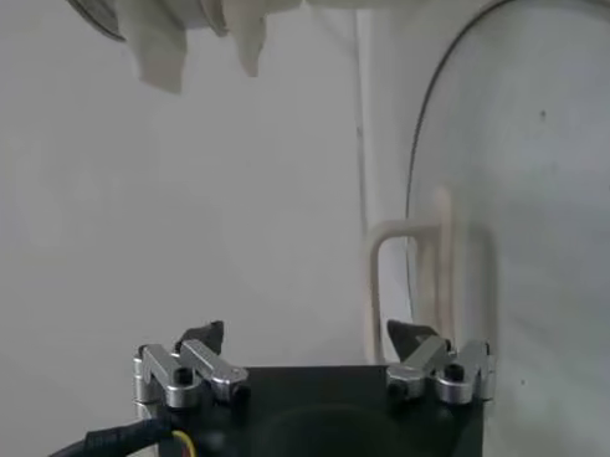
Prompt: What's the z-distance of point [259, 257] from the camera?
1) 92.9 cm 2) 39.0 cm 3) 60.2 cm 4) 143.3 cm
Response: 3) 60.2 cm

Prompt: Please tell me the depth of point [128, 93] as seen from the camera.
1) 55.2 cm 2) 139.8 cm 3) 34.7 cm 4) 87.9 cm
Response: 1) 55.2 cm

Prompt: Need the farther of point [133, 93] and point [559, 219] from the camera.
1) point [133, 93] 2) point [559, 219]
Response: 1) point [133, 93]

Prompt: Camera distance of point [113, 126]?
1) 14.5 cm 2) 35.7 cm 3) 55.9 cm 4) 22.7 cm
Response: 3) 55.9 cm

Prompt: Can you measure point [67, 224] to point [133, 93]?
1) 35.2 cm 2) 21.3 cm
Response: 2) 21.3 cm

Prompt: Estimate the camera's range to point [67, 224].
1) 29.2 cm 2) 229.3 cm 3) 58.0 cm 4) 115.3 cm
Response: 3) 58.0 cm

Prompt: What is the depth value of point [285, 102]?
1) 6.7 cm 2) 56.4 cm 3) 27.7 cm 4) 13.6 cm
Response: 2) 56.4 cm

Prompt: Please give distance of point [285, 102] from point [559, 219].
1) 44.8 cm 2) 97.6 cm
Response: 1) 44.8 cm

